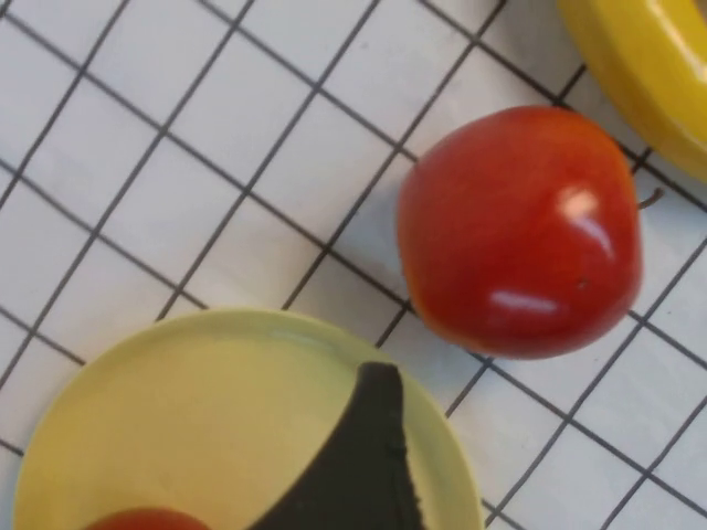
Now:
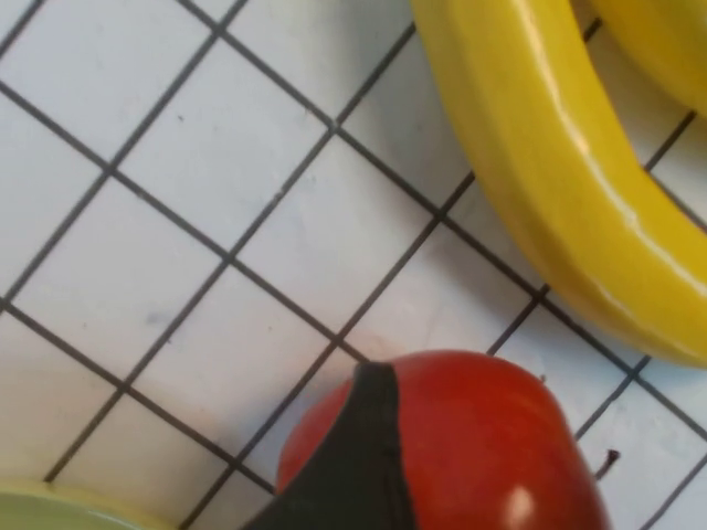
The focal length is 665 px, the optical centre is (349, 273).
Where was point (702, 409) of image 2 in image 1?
out of view
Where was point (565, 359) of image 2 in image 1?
[667, 212]
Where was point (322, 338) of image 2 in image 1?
hidden
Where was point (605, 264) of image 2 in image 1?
[690, 107]
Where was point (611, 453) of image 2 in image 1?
out of view
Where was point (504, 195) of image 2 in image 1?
[609, 64]
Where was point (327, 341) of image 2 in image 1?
hidden
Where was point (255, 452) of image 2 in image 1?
hidden
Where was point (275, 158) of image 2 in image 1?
[432, 67]
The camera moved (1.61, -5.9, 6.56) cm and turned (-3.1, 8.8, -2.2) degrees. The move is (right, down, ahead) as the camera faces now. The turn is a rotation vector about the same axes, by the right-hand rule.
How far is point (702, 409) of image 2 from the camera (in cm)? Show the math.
In image 1: out of view, so can't triangulate
Estimated depth ≈ 20.5 cm
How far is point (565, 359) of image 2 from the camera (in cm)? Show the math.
In image 1: (667, 212)
Lens distortion: small
Corrected for the turn = (667, 212) rotated by (3.1, -8.8, 2.2) degrees = (553, 190)
Parallax in y = 190 − 359 = -169 px
Pixels from centre = 190 − 273 = -83 px
Depth = (focal length × move down − pixels from centre × move ahead) / parallax = (665 × (-5.9) − (-83) × 6.56) / (-169) = (-3923.5 − (-544.48)) / (-169) = -3379.02 / (-169) = 20.0 cm
